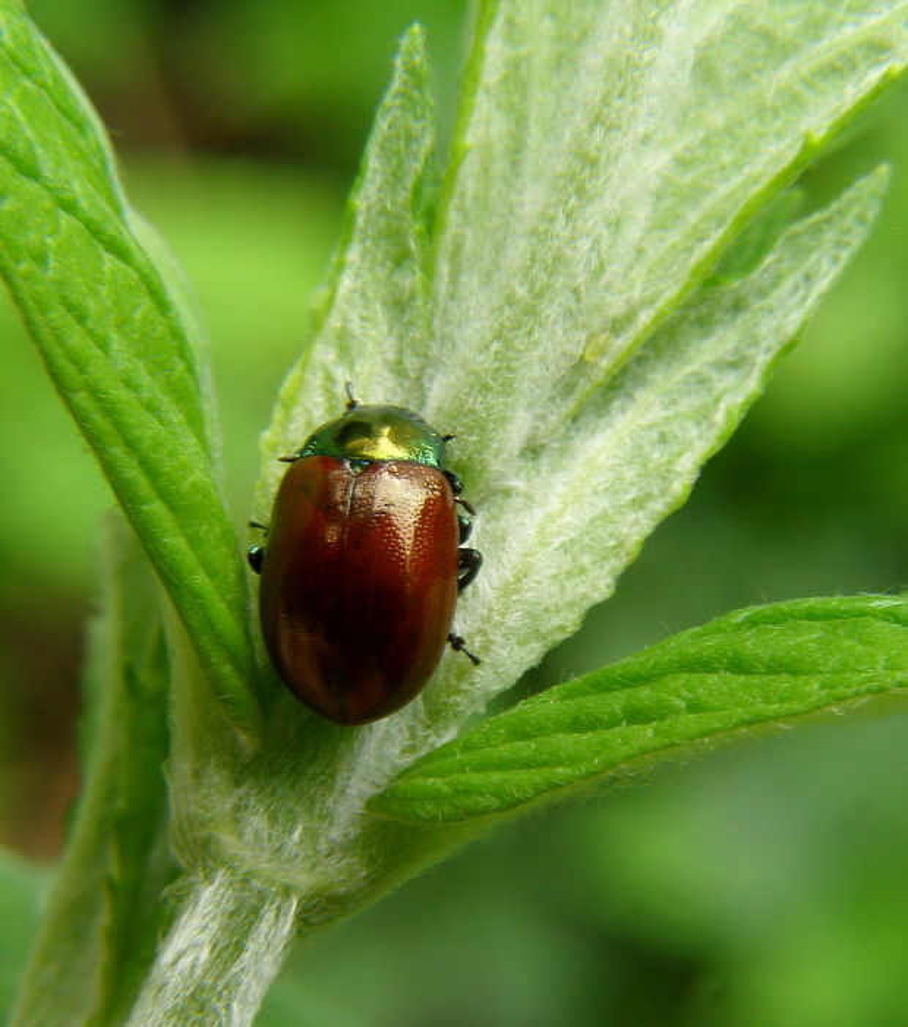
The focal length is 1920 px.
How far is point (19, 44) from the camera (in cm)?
3.9
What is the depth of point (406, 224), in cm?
4.3
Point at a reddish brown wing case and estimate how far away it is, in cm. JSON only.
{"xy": [359, 583], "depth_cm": 5.0}
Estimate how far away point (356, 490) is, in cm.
5.2
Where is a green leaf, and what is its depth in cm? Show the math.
Location: (110, 813)
Endpoints: (84, 1020), (128, 532)
Apparent size = √((128 - 84)² + (1020 - 532)²) = 490 px
Physical size ≈ 1.1 cm
Distance from the camera = focal length · physical size / apparent size = 1920 · 1.1 / 490 = 4.3 cm
